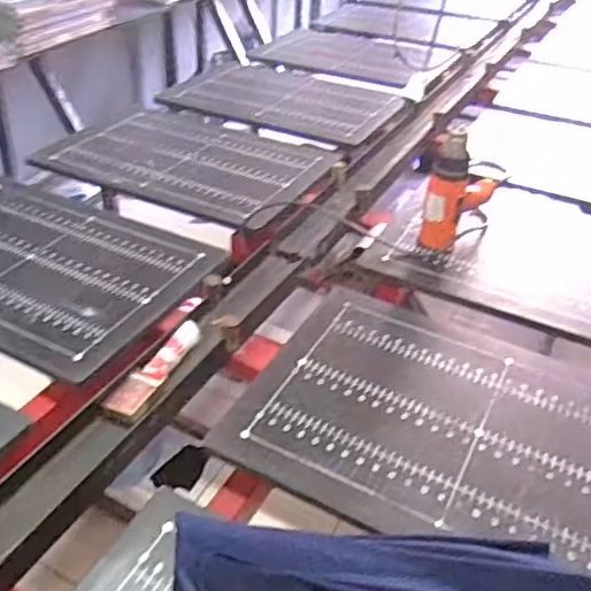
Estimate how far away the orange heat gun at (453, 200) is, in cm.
122.4
